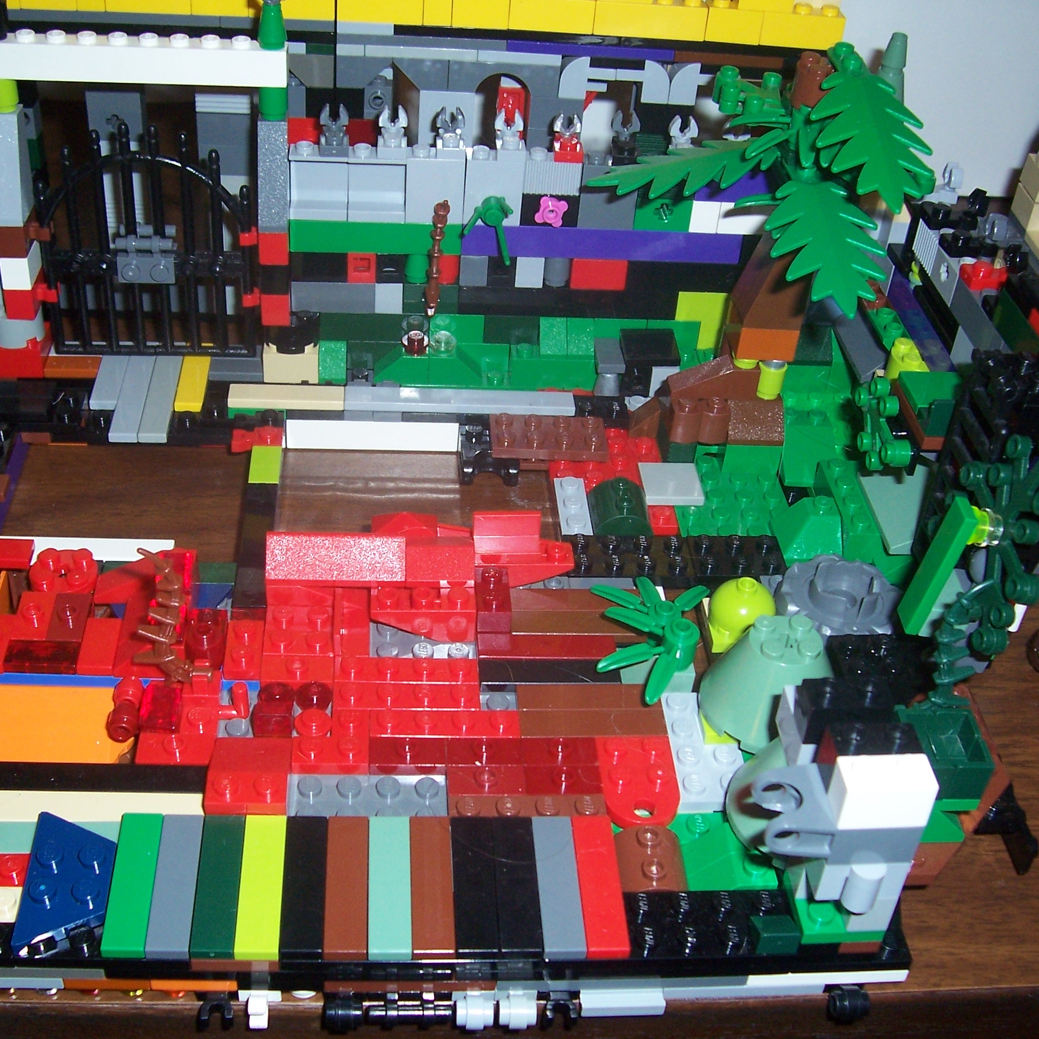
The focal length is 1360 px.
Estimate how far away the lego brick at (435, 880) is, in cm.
25.8
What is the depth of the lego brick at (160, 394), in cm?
38.8
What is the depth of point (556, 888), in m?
0.257
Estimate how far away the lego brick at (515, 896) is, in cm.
25.9
